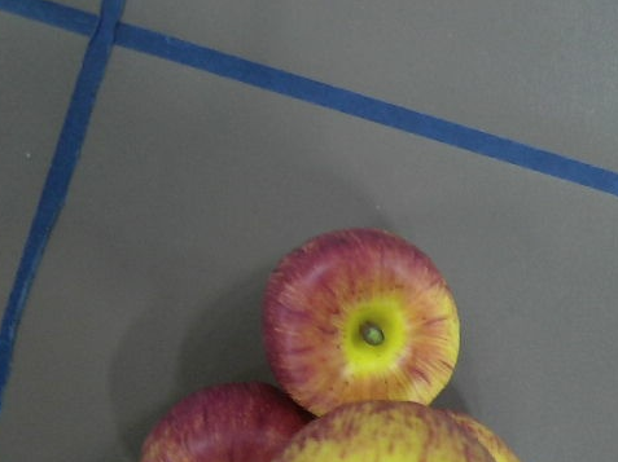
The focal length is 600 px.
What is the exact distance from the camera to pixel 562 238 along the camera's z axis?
260 mm

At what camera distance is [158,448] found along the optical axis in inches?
8.08

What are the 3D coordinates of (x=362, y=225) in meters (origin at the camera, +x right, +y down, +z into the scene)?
(0.023, -0.002, 0.256)

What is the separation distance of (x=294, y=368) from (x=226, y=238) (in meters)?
0.079

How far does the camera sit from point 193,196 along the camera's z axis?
0.832ft

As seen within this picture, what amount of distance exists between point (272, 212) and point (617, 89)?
0.530 ft

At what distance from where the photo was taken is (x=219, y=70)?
9.98 inches

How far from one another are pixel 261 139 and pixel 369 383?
115mm

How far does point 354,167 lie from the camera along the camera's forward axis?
0.839ft

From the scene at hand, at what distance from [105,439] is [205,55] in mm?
165

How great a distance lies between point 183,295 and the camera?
0.253 metres

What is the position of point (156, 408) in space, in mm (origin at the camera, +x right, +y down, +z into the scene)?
(-63, 74, 252)

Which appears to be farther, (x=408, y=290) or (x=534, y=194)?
(x=534, y=194)

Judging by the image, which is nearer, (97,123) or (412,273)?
(412,273)

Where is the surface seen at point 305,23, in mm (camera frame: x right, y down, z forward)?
(-2, -88, 256)

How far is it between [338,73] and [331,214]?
0.198ft

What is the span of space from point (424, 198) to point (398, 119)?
0.036m

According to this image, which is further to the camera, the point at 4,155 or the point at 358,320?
the point at 4,155

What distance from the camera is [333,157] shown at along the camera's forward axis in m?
0.255

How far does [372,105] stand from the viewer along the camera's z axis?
25.5 centimetres

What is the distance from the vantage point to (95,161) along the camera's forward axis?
0.253 metres
